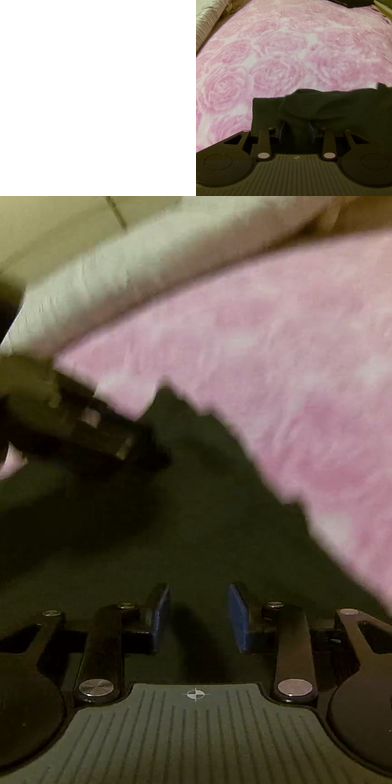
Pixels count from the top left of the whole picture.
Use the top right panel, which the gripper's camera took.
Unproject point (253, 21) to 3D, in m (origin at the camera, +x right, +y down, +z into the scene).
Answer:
(-0.158, -0.292, 0.336)

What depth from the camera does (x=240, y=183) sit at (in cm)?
3.8

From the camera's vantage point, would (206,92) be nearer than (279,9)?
Yes

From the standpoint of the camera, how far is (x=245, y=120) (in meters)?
0.18

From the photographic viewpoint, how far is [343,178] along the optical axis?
41 mm

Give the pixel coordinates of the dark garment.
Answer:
[329, 108]

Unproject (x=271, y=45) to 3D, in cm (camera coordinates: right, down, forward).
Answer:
(-5.6, -13.2, 25.5)

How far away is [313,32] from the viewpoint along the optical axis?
0.26m

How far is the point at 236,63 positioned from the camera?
0.24m

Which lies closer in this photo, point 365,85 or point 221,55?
point 365,85

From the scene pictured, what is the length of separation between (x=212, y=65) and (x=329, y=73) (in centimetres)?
30.9

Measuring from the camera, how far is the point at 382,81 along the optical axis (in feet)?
0.62

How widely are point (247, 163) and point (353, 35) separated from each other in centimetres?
36.2

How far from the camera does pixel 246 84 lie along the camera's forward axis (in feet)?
0.69

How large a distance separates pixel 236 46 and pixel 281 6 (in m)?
0.31

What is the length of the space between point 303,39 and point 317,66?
9.6 centimetres

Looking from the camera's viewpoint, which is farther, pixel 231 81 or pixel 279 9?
pixel 279 9

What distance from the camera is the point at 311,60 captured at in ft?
0.72
